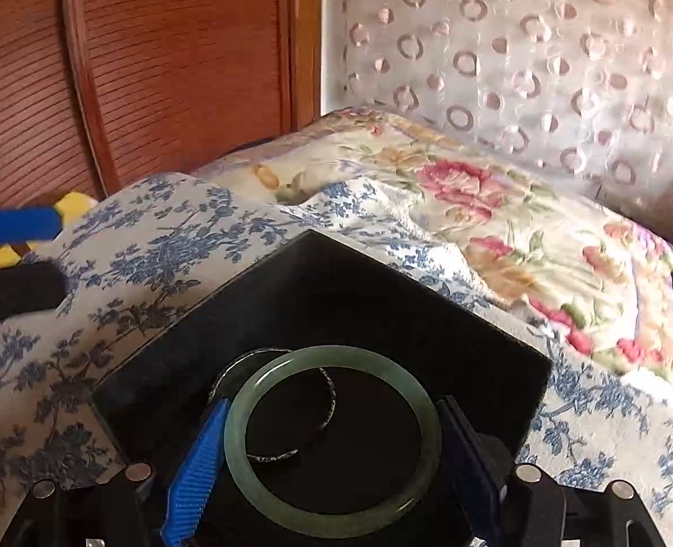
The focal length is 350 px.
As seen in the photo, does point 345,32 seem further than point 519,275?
Yes

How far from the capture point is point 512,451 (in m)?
0.091

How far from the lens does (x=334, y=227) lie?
2.325ft

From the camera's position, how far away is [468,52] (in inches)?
58.10

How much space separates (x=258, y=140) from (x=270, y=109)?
12.6cm

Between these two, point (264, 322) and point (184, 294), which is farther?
point (184, 294)

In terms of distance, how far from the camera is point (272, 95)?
110.4 cm

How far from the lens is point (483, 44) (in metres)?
1.404

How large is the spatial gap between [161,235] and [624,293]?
3.009 ft

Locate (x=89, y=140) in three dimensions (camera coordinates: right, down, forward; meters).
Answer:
(-0.576, -0.336, 0.641)

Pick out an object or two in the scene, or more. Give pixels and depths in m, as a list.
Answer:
- black box [506, 351]: 0.122 m

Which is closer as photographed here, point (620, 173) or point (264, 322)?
point (264, 322)

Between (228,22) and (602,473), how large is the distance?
118.7 centimetres

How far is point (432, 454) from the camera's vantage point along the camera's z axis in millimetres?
93

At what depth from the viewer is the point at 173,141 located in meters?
0.859

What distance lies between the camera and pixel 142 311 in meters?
0.206

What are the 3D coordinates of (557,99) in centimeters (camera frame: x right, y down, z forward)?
(108.8, -90.7, 134.5)

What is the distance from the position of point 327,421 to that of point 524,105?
1.895m
